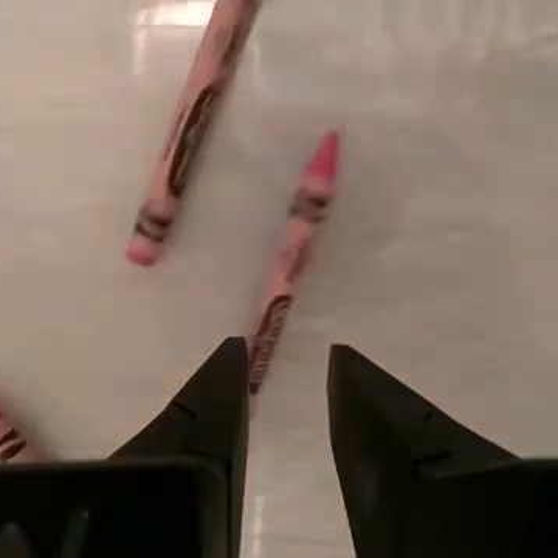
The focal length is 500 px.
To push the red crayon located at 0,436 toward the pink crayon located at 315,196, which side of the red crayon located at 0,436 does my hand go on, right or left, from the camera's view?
Left
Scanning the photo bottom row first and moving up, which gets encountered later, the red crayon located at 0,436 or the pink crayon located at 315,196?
The pink crayon
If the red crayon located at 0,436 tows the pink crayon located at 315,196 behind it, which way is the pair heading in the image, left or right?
Left
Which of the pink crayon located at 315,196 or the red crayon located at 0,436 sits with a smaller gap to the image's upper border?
The pink crayon
